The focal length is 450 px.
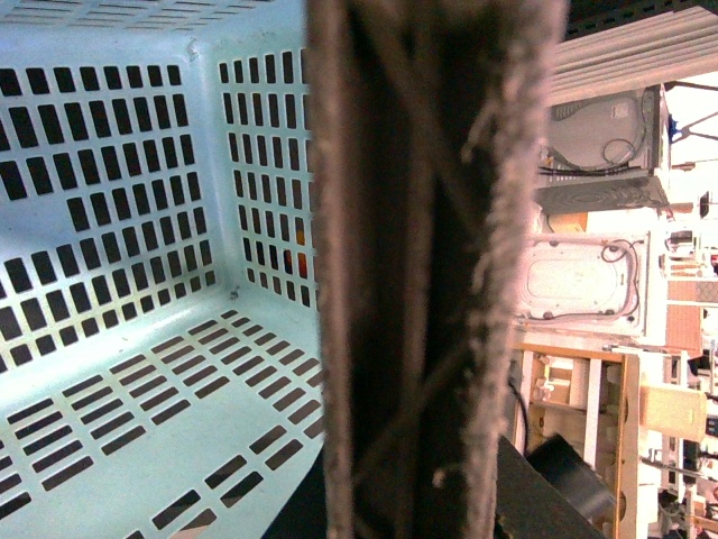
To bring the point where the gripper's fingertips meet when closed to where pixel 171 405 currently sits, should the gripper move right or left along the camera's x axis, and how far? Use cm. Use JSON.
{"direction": "left", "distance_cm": 12.8}

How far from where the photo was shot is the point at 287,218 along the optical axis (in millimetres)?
317

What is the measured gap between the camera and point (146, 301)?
0.330 metres

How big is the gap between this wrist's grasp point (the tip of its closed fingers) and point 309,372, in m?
0.216

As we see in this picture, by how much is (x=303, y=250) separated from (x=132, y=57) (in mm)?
161

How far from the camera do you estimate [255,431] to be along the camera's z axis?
0.267 metres

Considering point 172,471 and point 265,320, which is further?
point 265,320

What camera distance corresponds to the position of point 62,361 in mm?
299

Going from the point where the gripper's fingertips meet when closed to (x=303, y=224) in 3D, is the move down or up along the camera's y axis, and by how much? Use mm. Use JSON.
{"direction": "up", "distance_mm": 56}

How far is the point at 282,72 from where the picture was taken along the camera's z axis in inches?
10.61

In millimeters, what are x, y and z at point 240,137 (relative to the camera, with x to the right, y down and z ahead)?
(-83, -96, 314)

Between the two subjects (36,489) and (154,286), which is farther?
(154,286)

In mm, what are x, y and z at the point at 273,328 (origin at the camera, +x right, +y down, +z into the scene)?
(-65, 42, 344)

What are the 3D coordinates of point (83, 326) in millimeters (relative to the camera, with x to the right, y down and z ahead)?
(-188, 36, 303)

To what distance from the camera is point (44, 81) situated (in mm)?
246

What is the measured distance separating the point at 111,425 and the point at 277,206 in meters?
0.175

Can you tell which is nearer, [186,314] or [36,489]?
[36,489]

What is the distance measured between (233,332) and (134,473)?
0.400 feet

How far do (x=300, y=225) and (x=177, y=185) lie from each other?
9.4 cm

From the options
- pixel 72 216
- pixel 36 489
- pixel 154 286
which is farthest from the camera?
pixel 154 286

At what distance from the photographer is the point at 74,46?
251 millimetres

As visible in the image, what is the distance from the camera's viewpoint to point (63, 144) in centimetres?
26.3

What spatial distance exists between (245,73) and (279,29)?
0.140 ft

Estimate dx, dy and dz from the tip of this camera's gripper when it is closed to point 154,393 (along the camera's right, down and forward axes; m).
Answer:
(-0.143, 0.057, 0.190)

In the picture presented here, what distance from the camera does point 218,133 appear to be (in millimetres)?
322

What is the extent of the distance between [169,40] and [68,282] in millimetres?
169

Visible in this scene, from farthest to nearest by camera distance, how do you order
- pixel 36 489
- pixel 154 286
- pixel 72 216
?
pixel 154 286
pixel 72 216
pixel 36 489
